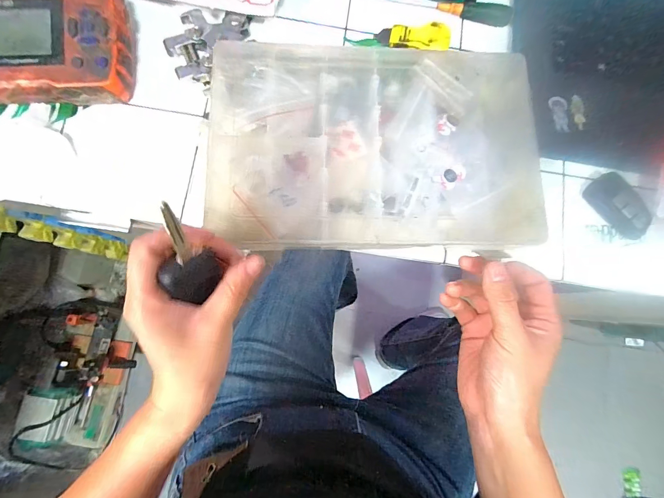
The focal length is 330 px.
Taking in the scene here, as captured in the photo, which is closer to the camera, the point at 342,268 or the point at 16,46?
the point at 16,46

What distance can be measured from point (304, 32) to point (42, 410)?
3.014 feet

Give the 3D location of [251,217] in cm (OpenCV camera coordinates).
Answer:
(-6.0, -2.4, 24.8)

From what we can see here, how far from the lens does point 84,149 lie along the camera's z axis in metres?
0.314

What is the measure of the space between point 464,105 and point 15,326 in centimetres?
98.4

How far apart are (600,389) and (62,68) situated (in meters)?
1.492

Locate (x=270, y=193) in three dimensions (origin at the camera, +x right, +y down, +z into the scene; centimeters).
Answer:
(-4.7, -4.3, 25.8)

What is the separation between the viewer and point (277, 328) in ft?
1.525

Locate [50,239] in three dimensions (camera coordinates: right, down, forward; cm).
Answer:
(-43.4, -1.4, 51.1)

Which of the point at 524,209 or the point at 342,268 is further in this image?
the point at 342,268

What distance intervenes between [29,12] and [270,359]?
41.9 cm

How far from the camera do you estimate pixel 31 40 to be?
26.4cm

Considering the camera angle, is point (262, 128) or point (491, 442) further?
point (262, 128)

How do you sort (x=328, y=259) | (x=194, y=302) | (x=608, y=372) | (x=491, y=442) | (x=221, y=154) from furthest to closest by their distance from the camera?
(x=608, y=372) > (x=328, y=259) > (x=221, y=154) > (x=491, y=442) > (x=194, y=302)

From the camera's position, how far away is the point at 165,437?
210mm

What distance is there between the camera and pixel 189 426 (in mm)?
211

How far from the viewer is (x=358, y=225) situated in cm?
29.5

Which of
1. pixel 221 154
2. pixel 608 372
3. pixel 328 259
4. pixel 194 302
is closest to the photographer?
pixel 194 302

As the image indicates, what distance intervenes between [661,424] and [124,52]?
1.562 metres

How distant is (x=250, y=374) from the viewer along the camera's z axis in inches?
17.39

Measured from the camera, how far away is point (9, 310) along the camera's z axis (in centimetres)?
68.3

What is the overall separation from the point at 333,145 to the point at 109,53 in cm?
19.5

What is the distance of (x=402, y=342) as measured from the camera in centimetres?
86.2
